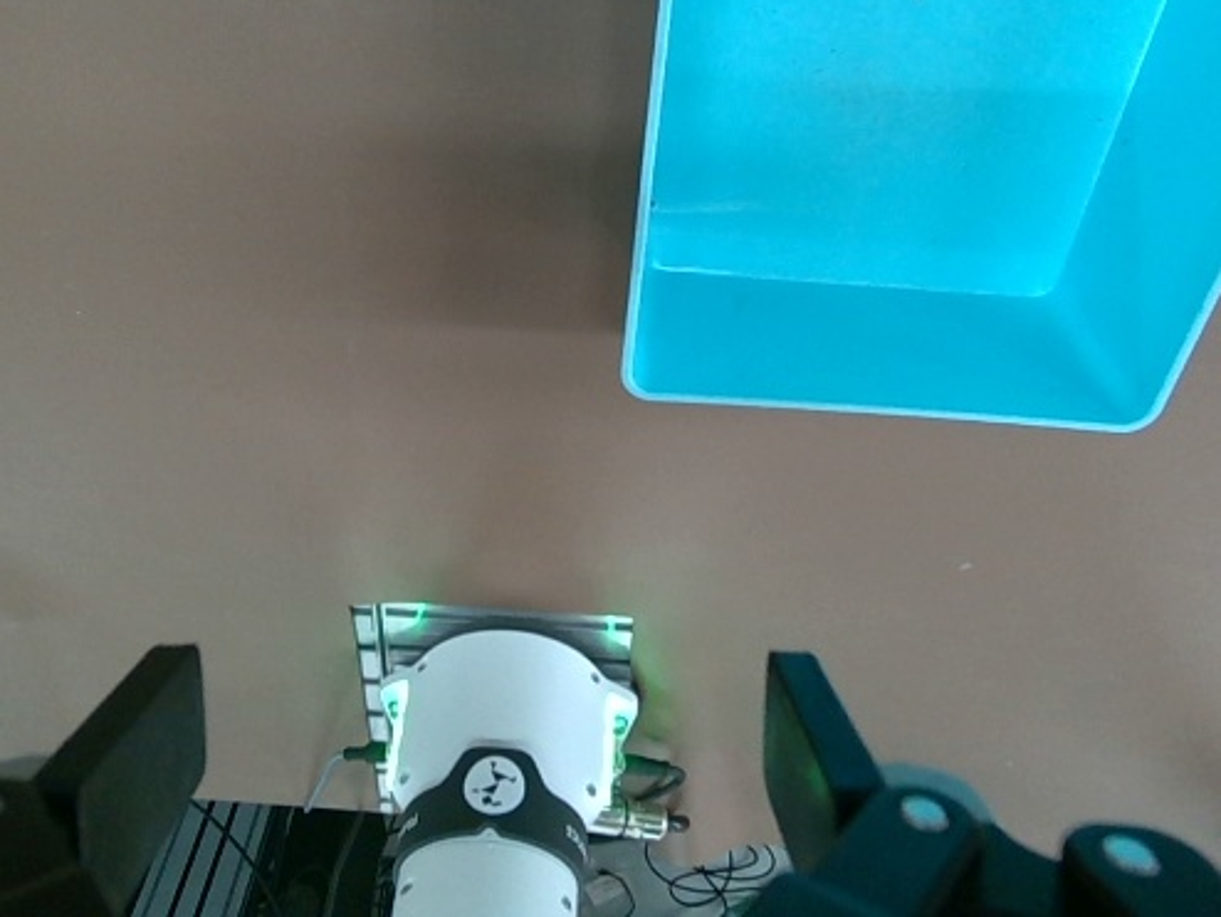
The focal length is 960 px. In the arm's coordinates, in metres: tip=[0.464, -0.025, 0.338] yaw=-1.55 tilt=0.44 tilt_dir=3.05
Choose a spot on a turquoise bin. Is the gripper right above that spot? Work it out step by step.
Turquoise bin: pixel (999, 38)
Going straight down, the gripper lands at: (563, 80)
Gap right in the picture ≈ 0.198 m
Gap up in the picture ≈ 0.022 m
Picture right, in the arm's axes = (cos(yaw), sin(yaw)) = (cos(-1.55), sin(-1.55)) = (0.021, -1.000)
Picture up, in the arm's axes = (-sin(yaw), cos(yaw)) = (1.000, 0.021)
Move = gap right · picture right + gap up · picture up = 0.198 · (0.021, -1.000) + 0.022 · (1.000, 0.021) = (0.026, -0.198) m
Goal = tip + move = (0.464, -0.025) + (0.026, -0.198) = (0.490, -0.223) m
Distance to move = √(0.026² + (-0.198)²) = 0.200 m
Lined up (within 0.02 m)? 0.200 ≥ 0.02, so no
